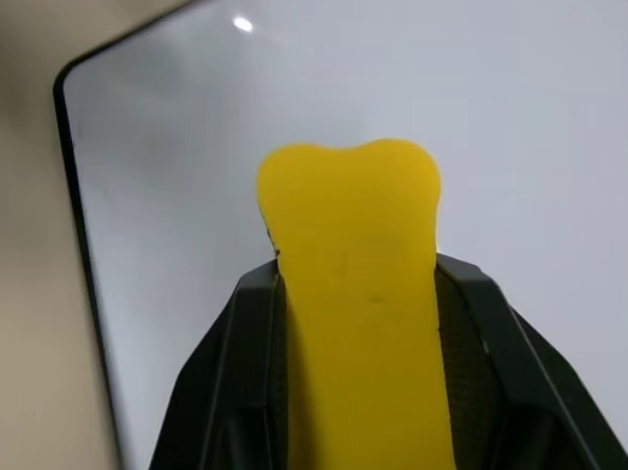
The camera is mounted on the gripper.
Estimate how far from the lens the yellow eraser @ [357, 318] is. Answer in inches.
Approx. 3.5 inches.
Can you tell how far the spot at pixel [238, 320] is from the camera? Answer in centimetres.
Approx. 7.6 centimetres.
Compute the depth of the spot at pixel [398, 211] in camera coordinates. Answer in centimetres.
Approx. 9.4 centimetres.
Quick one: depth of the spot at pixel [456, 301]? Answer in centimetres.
Approx. 7.9 centimetres.
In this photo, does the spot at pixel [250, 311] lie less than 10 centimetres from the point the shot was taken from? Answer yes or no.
Yes.
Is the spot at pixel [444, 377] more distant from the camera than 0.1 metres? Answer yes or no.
No.
